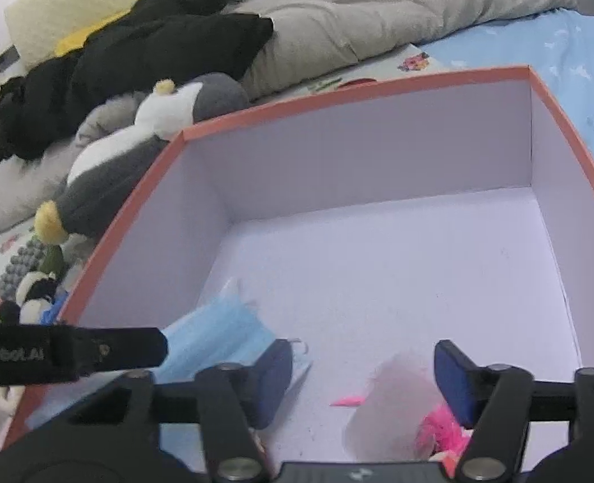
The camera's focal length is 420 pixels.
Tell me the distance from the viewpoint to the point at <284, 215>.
About 16.0 inches

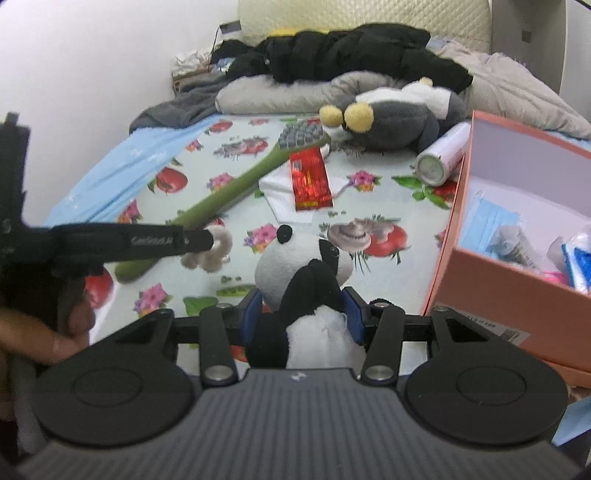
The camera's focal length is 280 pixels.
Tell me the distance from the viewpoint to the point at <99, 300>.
About 11.3 inches

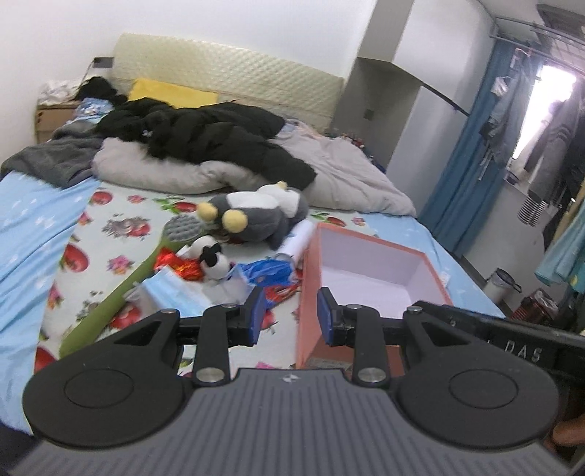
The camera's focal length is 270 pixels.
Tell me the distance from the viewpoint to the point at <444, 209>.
About 94.8 inches

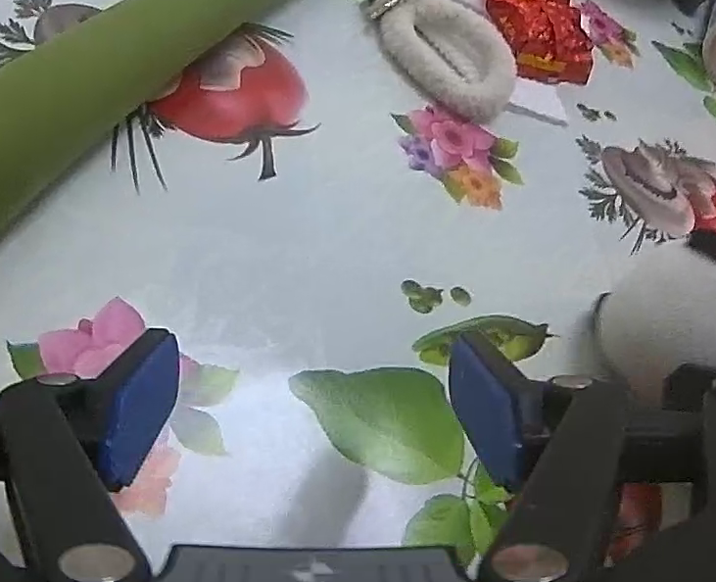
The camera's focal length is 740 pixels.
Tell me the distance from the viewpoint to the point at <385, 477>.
About 7.8 inches

